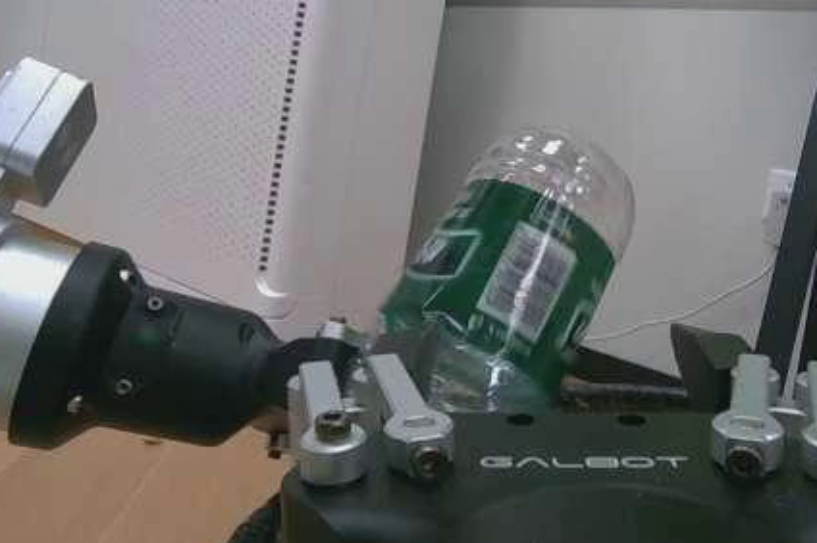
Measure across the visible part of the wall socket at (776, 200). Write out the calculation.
Physical size: about 11.8 cm
Endpoints: (768, 242), (782, 171)
Apparent size = sqrt((782 - 768)^2 + (242 - 171)^2) = 72 px
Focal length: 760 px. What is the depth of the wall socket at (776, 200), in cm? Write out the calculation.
Distance from the camera = focal length * physical size / apparent size = 760 * 11.8 / 72 = 124.6 cm
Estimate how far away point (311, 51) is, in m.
1.109
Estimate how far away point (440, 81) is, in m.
1.650
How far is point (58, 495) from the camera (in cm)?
74.6
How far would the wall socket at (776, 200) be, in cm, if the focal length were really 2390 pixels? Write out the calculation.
Distance from the camera = focal length * physical size / apparent size = 2390 * 11.8 / 72 = 391.7 cm
